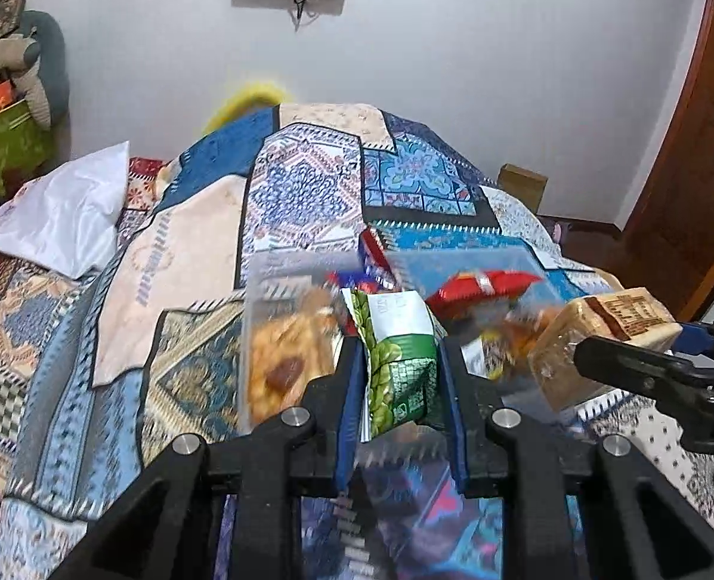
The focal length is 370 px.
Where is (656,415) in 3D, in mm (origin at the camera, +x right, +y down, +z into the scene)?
(275, 129, 245)

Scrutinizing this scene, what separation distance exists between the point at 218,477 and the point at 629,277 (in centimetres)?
222.8

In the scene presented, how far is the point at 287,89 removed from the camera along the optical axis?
4.027ft

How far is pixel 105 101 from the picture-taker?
3.568ft

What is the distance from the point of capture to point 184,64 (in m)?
1.08

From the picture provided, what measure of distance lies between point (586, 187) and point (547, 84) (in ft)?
2.30

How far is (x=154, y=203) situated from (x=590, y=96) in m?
1.84

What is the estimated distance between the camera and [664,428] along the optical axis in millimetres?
235

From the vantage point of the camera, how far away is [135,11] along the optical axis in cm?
88.2

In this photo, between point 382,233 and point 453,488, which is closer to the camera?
point 453,488

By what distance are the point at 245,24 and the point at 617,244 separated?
2.33 metres

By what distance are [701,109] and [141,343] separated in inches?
94.04

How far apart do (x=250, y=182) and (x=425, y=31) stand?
1110 millimetres

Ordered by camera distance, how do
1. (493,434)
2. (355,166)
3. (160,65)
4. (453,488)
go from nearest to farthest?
1. (493,434)
2. (453,488)
3. (355,166)
4. (160,65)

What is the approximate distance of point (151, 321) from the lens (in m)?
0.32

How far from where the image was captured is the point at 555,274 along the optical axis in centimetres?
45.0

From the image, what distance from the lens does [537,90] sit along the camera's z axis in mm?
1306

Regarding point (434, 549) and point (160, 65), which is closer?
point (434, 549)

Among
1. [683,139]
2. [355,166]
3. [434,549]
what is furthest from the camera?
[683,139]

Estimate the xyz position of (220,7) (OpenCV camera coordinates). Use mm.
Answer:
(-536, -983, 960)

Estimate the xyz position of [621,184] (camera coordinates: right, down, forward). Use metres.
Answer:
(1.581, -0.609, 1.714)

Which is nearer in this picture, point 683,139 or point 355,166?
point 355,166

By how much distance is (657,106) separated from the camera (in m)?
1.35
